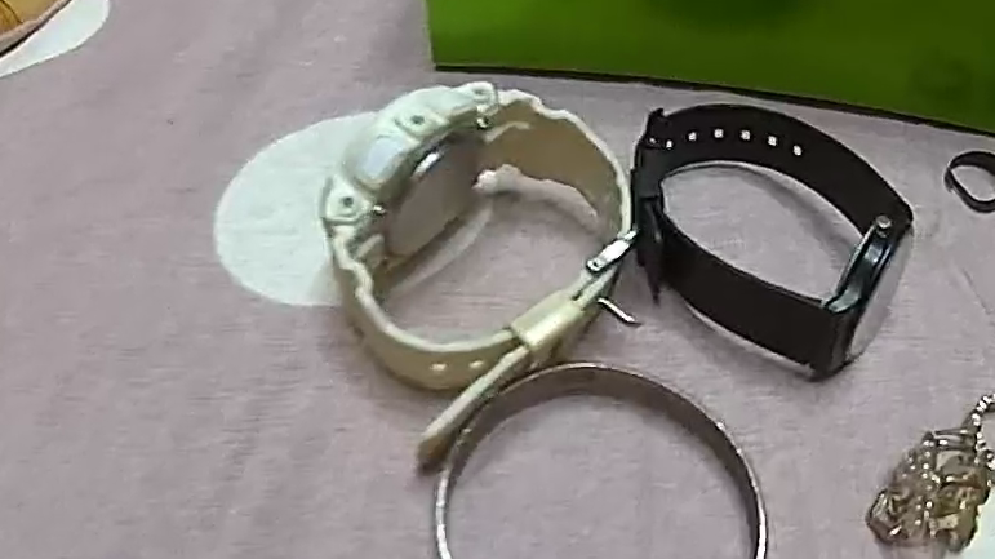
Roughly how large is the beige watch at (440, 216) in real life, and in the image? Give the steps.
Actual size ~ 5.6 cm
Edges: (369, 131), (558, 358)
Size in the image = sqrt((558 - 369)**2 + (358 - 131)**2) = 295 px
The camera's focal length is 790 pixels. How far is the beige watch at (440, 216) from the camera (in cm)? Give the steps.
Depth = focal length * actual size / size in the image = 790 * 5.6 / 295 = 15.0 cm
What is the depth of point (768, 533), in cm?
14.3
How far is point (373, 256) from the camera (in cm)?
15.3
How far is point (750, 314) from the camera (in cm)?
15.7
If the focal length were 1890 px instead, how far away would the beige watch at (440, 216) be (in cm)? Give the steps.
Depth = focal length * actual size / size in the image = 1890 * 5.6 / 295 = 35.9 cm
